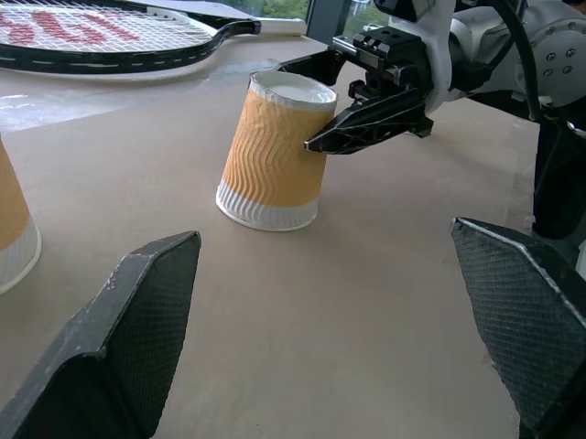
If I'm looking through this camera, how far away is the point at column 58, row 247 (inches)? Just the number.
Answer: 6.9
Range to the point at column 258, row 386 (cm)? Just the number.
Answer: 14.3
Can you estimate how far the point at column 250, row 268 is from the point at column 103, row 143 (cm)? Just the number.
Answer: 15.9
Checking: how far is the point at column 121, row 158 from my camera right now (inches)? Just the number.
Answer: 10.0
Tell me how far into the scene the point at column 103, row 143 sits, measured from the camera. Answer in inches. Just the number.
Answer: 10.4
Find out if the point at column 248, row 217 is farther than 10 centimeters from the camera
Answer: yes
